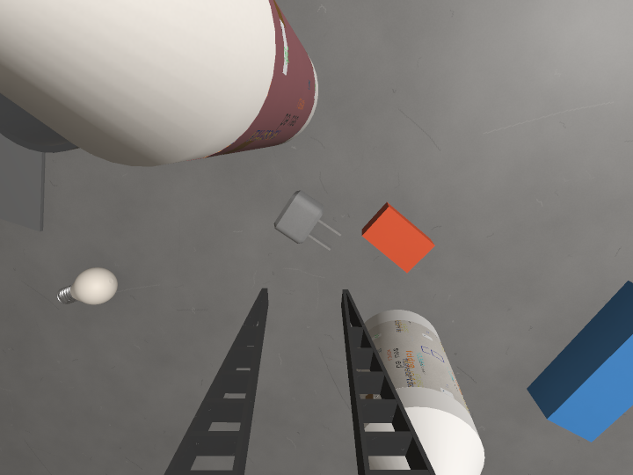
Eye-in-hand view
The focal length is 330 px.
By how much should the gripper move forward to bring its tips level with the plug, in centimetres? 6.8 centimeters.
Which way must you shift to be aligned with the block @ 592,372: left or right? Right.
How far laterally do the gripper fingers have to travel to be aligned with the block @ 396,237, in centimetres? Right 6.0 centimeters.
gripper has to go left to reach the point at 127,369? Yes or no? Yes.
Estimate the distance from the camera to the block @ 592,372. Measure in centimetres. 22.1 centimeters.
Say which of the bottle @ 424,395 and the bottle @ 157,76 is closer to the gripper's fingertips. The bottle @ 424,395.
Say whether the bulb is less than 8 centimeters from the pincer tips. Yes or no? No.
